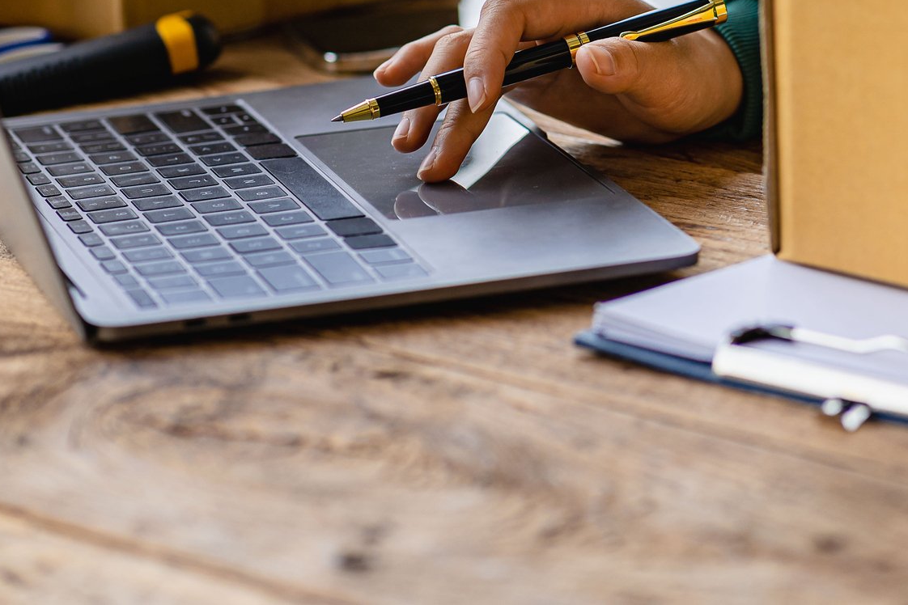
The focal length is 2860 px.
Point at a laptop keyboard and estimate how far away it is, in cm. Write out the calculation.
Pixel: (204, 208)
Edge pixels: (15, 156), (427, 272)
Span in the image = sqrt((427 - 15)**2 + (272 - 156)**2) = 428 px
Physical span ~ 14.3 cm
Distance = focal length * physical span / span in the image = 2860 * 14.3 / 428 = 95.6 cm
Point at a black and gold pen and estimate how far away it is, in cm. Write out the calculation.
Pixel: (548, 58)
Edge pixels: (335, 116), (726, 3)
Span in the image = sqrt((726 - 335)**2 + (116 - 3)**2) = 407 px
Physical span ~ 14.5 cm
Distance = focal length * physical span / span in the image = 2860 * 14.5 / 407 = 101.9 cm
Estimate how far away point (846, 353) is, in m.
0.830
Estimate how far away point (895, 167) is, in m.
0.853
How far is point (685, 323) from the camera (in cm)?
85.3
